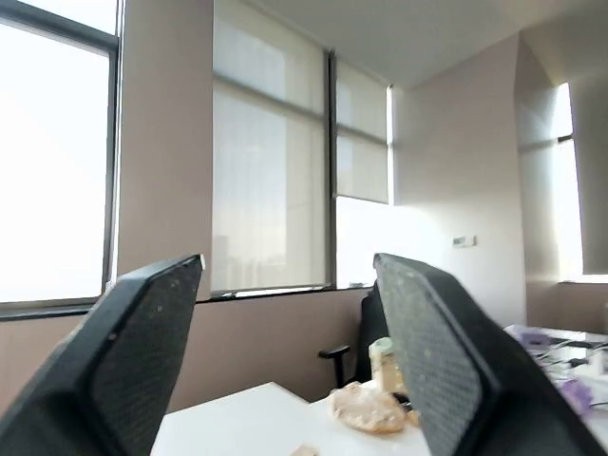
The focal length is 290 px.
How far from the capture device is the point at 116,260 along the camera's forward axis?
1195 mm

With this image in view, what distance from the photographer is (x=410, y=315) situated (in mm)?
76

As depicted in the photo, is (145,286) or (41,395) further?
(145,286)

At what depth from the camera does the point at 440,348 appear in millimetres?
64

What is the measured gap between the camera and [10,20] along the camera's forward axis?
1.08 meters

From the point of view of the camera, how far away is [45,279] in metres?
1.16

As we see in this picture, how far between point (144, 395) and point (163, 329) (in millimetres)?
15

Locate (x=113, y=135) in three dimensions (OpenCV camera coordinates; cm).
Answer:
(-81.2, -48.0, 127.2)

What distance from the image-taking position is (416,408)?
7.6cm

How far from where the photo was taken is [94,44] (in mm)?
1249

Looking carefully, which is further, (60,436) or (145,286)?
(145,286)

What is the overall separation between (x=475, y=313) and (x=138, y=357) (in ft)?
0.25

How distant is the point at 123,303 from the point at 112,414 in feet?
0.07

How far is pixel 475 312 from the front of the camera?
0.208ft

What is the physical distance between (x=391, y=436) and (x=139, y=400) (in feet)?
2.23

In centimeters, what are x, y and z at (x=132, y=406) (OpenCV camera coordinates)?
(-3.6, 3.5, 6.3)

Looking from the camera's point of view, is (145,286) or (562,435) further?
(145,286)

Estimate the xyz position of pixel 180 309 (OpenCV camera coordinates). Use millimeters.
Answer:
(-34, 19, 84)

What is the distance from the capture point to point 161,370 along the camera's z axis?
0.07m
